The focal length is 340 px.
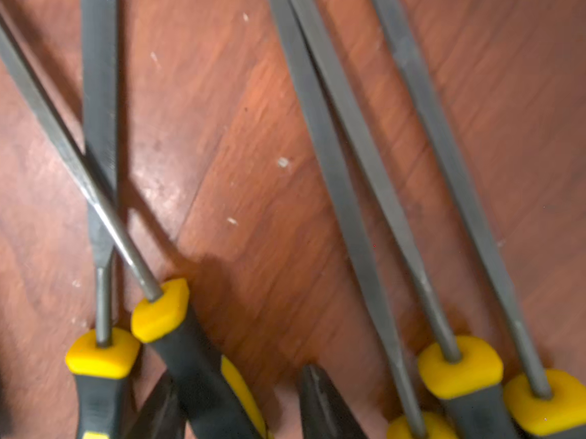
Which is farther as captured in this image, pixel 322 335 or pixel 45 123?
pixel 322 335

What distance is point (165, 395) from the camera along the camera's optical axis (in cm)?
8.0

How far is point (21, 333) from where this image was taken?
8.9 cm

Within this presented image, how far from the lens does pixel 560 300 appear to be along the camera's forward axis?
9.4 cm

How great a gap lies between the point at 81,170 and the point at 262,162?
0.041 metres

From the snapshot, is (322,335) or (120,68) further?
(322,335)

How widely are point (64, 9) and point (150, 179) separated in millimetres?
37

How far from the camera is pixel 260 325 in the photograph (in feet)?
0.301

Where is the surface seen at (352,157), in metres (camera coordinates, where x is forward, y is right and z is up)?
(0.078, 0.012, 0.013)

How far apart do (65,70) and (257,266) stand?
0.196 ft

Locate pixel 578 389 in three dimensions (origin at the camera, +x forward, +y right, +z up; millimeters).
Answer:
(93, 66, -37)

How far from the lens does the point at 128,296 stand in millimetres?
87

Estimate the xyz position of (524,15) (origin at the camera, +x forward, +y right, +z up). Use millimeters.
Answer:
(69, 43, 37)

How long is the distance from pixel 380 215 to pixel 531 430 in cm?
6.0

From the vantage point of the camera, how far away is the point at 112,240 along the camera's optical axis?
0.262 feet

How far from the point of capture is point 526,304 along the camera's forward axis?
94mm

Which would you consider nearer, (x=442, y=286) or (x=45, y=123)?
(x=45, y=123)

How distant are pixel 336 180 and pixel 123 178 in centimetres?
4.9

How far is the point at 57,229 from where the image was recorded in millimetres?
78

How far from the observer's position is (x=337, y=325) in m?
0.093

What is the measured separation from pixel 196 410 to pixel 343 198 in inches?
2.34
